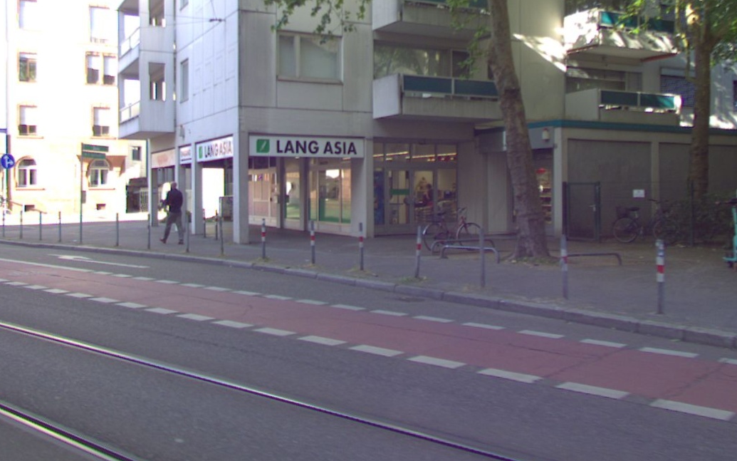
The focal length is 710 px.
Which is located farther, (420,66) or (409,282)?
(420,66)

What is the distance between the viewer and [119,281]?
1266cm

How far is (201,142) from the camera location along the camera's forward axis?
23.5 meters

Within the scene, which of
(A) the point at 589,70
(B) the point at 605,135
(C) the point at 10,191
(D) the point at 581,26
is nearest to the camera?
(B) the point at 605,135

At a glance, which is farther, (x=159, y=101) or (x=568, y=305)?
(x=159, y=101)

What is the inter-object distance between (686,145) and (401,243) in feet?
33.1

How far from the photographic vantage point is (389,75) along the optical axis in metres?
23.2

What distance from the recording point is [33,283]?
1194 centimetres

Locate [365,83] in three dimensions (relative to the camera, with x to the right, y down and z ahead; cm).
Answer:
(-9, -455, 2230)

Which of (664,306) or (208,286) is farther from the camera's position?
(208,286)

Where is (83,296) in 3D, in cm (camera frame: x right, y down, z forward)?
(-429, 97, 1047)

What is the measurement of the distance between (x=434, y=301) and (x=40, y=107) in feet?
141

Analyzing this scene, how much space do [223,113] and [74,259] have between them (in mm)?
6419

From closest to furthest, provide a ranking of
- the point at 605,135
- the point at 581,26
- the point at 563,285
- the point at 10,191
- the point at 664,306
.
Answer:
1. the point at 664,306
2. the point at 563,285
3. the point at 605,135
4. the point at 581,26
5. the point at 10,191

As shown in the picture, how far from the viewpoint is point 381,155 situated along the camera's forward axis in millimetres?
26705

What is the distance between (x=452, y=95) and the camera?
72.7ft

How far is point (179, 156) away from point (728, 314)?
69.2ft

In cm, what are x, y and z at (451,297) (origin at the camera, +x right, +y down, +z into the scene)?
(125, 99, 1115)

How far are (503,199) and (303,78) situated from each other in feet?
26.9

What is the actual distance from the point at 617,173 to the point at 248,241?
1134cm

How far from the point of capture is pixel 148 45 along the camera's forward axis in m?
25.7

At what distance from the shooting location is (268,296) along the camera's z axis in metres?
11.0

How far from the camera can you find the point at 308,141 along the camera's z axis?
70.5ft
